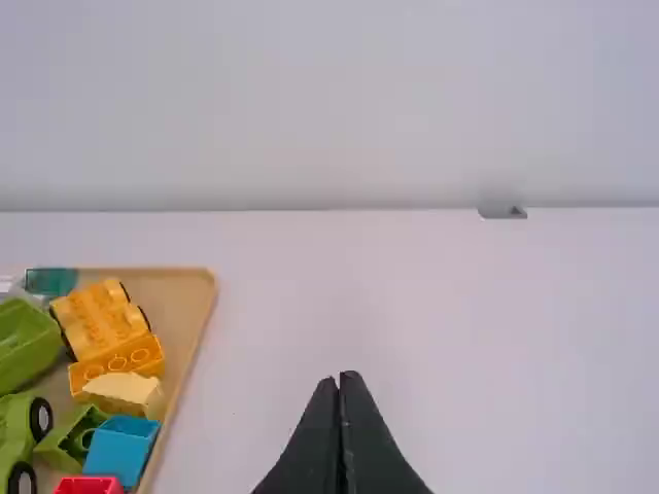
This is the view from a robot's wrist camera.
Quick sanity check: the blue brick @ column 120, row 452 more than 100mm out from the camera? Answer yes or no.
yes
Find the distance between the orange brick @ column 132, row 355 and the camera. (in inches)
Around 12.2in.
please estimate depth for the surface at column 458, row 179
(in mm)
Roughly 583mm.
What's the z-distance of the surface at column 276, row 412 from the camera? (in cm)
Roughly 30.0cm from the viewpoint.
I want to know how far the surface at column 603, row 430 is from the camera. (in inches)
It's roughly 11.4in from the lens.
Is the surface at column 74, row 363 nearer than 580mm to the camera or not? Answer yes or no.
yes
